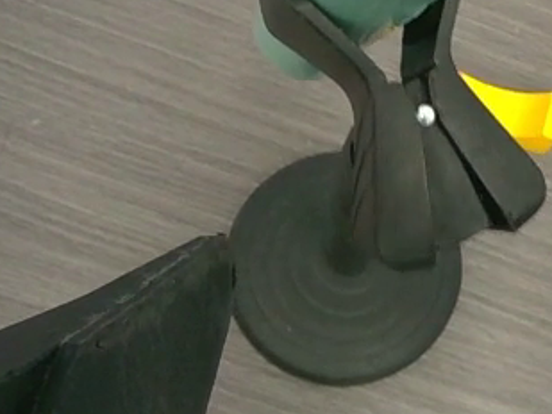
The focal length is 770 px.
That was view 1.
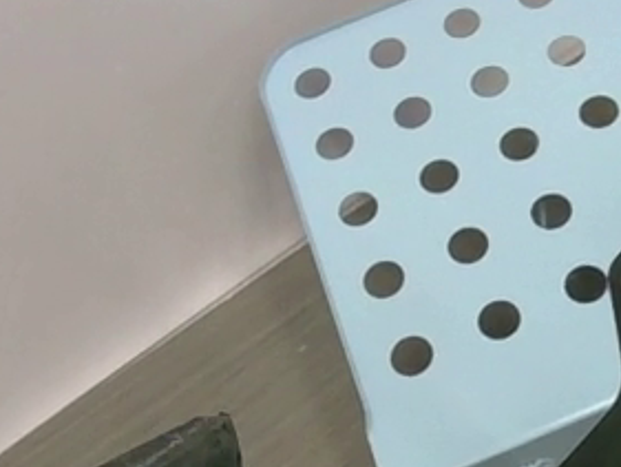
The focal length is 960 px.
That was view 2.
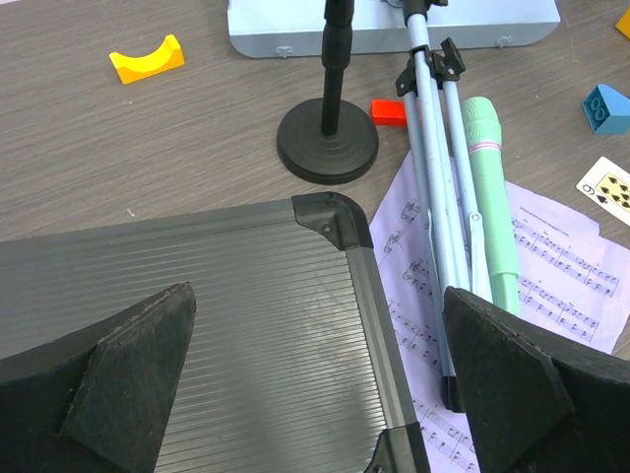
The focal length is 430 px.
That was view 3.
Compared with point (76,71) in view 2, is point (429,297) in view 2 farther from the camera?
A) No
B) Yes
A)
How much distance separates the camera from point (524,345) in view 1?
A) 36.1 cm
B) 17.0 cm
A)
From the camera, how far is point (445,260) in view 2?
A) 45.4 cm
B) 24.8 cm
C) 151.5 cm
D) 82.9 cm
A)
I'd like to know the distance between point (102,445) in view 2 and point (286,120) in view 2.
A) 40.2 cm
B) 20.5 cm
B)
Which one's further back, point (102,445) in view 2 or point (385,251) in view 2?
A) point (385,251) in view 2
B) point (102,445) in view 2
B)
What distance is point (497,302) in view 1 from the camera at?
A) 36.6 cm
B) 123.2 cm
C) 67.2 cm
A)
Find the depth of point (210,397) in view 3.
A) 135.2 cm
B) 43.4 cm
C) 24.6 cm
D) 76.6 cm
C)
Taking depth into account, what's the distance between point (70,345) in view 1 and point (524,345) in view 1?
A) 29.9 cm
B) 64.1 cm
A)
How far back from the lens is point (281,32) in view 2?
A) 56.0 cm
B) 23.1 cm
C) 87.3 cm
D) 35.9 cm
A)
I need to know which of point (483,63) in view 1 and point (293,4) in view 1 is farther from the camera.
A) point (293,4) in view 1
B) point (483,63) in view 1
B)
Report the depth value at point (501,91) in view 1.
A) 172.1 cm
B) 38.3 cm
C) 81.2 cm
B)
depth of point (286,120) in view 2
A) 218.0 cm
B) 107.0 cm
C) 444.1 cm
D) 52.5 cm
D)
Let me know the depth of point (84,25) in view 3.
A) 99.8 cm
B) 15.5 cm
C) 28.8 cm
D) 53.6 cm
D)
